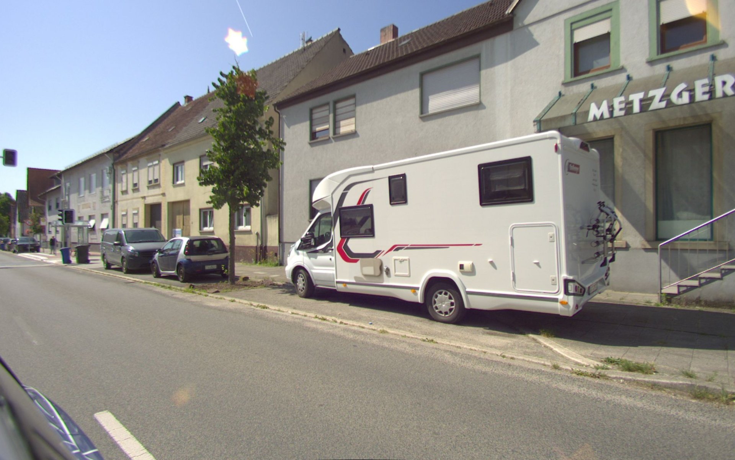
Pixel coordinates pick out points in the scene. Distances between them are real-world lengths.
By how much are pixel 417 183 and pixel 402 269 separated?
4.98 feet

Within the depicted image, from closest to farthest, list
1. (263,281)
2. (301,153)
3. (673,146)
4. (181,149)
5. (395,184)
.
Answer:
(395,184), (673,146), (263,281), (301,153), (181,149)

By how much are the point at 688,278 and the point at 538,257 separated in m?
5.01

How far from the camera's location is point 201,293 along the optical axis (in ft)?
34.9

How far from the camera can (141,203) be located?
28005 mm

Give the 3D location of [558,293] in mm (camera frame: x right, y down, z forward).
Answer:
(2623, 843, 5094)

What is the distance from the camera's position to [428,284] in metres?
6.44

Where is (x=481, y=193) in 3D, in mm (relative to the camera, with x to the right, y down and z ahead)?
(1814, -524, 5801)

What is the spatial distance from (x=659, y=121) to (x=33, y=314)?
1355 cm

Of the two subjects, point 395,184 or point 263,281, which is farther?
point 263,281

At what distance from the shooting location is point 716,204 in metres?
7.77

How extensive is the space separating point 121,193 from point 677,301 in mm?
34963

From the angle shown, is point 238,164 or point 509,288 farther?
point 238,164

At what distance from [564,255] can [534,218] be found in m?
0.59

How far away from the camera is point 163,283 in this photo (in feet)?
42.6

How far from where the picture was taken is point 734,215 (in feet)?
21.0

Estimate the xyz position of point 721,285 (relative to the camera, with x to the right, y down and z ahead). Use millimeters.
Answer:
(6209, 954, 6592)

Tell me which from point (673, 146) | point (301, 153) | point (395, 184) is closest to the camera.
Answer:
point (395, 184)

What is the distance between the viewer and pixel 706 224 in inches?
308

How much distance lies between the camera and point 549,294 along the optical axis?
517 centimetres

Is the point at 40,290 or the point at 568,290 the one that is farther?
the point at 40,290

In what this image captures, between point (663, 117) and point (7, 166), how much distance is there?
31.9 meters

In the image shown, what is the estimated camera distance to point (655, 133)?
325 inches
